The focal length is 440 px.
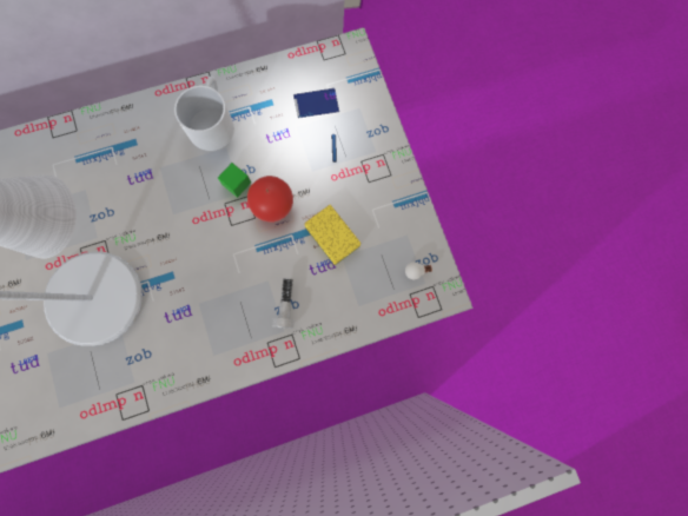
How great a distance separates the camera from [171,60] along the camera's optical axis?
102.9 centimetres

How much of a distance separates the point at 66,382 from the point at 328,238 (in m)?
0.522

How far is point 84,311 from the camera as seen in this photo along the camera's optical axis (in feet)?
2.526

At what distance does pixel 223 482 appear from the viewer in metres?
1.309

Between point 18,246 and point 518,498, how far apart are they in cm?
70.7

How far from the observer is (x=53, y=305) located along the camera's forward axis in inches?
30.31

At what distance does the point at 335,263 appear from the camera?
2.627ft

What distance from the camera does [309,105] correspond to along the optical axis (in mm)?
879

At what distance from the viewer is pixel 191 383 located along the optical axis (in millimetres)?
771

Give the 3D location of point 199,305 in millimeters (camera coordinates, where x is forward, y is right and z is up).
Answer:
(797, -262, -86)

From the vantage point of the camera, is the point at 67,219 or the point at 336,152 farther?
the point at 336,152

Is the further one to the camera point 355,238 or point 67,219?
point 355,238

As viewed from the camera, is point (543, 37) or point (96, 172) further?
point (543, 37)

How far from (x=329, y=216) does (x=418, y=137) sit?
1.146m

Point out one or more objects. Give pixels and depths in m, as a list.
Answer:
- bolt (284, 306): 0.774 m
- sponge (332, 235): 0.805 m
- mug (205, 114): 0.863 m
- cube (235, 179): 0.803 m

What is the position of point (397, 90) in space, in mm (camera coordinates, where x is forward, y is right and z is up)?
(1860, 225, 706)

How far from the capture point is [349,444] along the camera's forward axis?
4.077 feet

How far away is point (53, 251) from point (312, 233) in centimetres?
42.7
